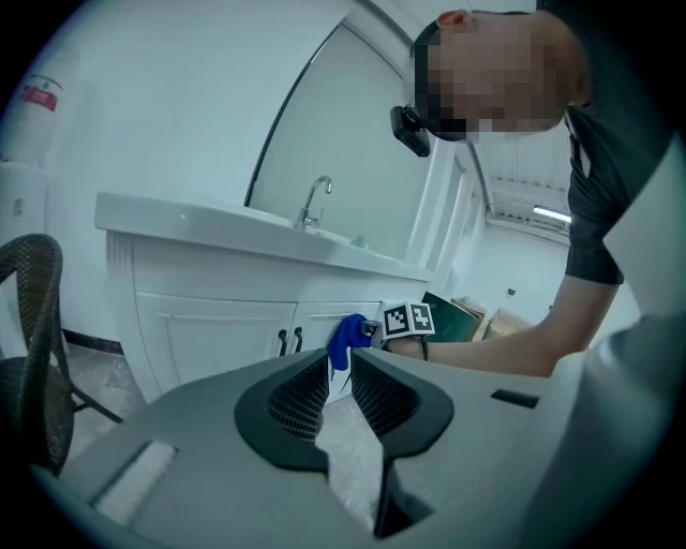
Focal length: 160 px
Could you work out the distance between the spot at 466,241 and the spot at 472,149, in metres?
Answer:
1.71
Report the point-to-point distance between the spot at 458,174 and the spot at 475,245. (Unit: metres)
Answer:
1.67
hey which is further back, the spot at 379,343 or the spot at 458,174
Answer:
spot at 458,174
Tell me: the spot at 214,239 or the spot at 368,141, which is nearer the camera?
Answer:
spot at 214,239
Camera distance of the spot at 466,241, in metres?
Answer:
2.75
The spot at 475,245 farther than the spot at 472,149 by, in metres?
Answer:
1.14
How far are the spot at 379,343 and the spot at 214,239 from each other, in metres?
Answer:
0.33
